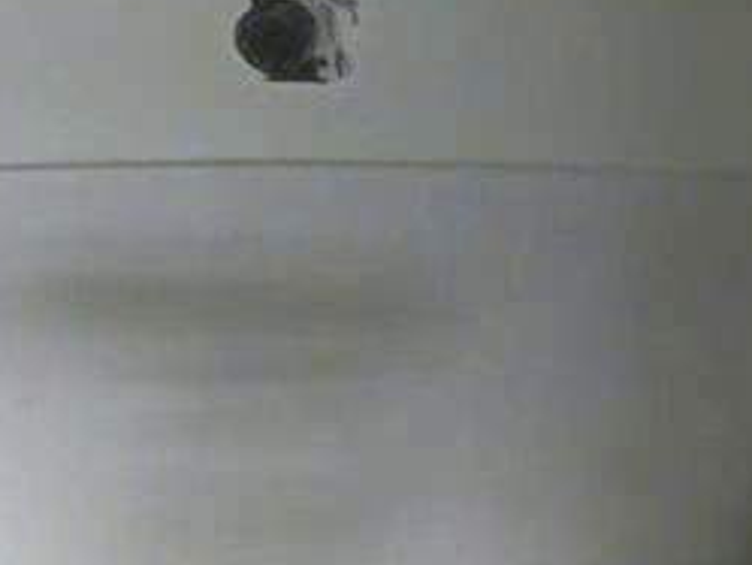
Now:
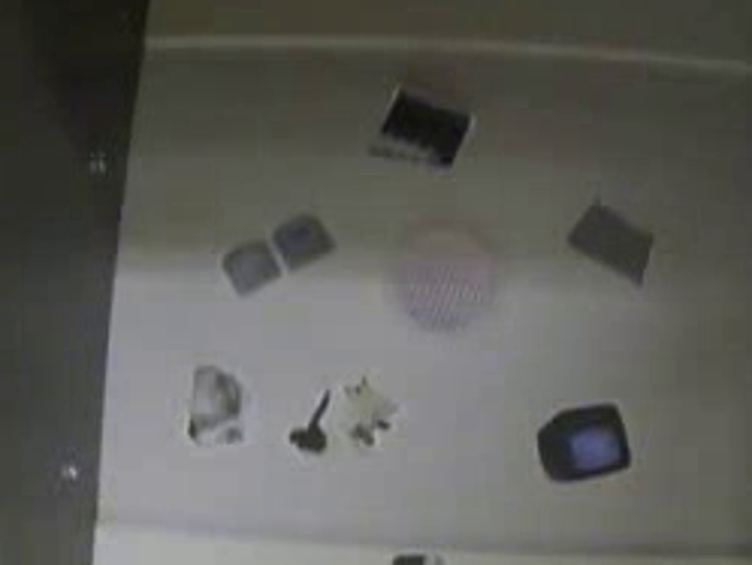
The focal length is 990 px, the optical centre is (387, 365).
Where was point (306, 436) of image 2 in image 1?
out of view
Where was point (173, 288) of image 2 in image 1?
out of view
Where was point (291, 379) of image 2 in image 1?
out of view
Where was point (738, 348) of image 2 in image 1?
out of view
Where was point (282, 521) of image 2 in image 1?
out of view
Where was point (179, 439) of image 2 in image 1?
out of view
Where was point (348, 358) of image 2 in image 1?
out of view
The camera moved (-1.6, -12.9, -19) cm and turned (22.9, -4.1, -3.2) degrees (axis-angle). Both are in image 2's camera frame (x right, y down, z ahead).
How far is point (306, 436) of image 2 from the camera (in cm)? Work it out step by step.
Same point in image 1: out of view, so can't triangulate
Depth by eye ~ 48.1 cm
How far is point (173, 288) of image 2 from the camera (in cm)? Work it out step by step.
Same point in image 1: out of view, so can't triangulate
Depth by eye ~ 49.0 cm
